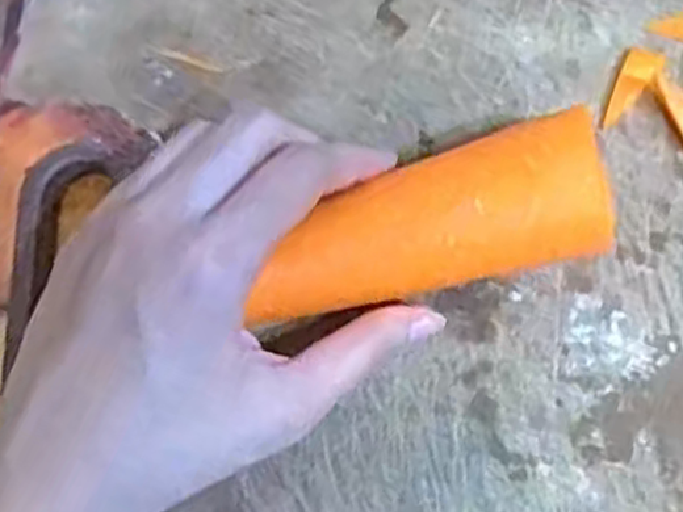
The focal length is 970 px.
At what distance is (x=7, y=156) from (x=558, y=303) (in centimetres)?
19.2

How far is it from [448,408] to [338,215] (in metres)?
0.068

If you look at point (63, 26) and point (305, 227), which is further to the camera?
point (63, 26)

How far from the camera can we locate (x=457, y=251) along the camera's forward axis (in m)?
0.276

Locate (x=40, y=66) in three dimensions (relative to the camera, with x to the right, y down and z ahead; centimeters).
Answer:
(-10.4, -6.6, 35.3)

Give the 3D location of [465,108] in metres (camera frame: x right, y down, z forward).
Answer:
(0.043, -0.049, 0.328)

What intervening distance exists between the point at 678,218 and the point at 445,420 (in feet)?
0.325

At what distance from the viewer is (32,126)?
345 millimetres

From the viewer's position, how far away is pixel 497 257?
0.277m

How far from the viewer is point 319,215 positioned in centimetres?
28.5

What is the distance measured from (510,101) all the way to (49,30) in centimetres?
16.6

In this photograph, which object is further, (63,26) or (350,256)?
(63,26)

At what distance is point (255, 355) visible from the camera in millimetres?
263

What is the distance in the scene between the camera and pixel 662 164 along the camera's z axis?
0.311 m

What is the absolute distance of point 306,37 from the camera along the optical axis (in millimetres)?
348

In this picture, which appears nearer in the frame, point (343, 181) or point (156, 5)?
point (343, 181)

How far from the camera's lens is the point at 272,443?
0.263 m

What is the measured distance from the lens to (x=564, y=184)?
273mm

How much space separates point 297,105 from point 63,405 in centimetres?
13.4

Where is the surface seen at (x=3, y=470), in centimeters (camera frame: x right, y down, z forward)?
(-8.4, 5.5, 24.9)

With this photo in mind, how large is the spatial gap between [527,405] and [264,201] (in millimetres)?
104
